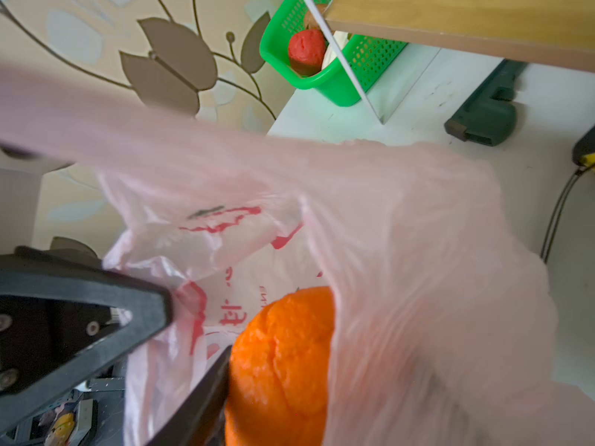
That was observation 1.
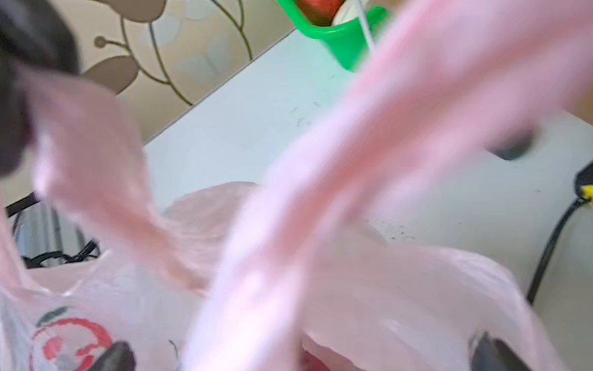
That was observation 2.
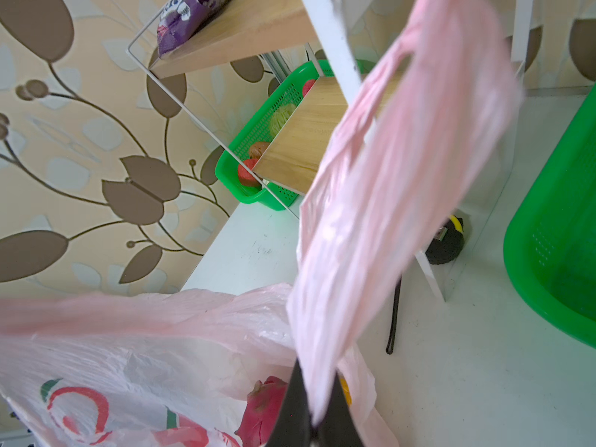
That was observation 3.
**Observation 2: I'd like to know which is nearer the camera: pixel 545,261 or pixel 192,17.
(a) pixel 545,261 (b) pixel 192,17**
a

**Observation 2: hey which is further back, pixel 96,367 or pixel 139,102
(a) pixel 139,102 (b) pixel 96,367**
a

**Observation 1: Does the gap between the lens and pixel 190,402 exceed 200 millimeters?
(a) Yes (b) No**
b

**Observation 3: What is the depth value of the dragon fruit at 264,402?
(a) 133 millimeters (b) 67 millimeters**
b

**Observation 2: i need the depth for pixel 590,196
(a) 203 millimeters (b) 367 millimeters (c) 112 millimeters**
b

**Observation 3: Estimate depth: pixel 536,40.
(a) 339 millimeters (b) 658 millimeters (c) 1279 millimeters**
a

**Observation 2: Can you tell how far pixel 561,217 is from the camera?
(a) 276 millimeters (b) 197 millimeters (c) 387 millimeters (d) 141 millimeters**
c

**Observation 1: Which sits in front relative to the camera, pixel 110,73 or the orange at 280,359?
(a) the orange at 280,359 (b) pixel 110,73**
a

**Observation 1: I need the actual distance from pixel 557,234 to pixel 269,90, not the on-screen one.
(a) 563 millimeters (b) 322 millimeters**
a

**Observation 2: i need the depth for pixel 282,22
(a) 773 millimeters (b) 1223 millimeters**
a

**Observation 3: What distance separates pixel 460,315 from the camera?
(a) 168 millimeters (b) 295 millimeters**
b

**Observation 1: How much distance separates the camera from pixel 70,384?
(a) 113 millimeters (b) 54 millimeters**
a

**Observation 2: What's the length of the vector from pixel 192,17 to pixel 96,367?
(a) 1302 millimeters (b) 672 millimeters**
b

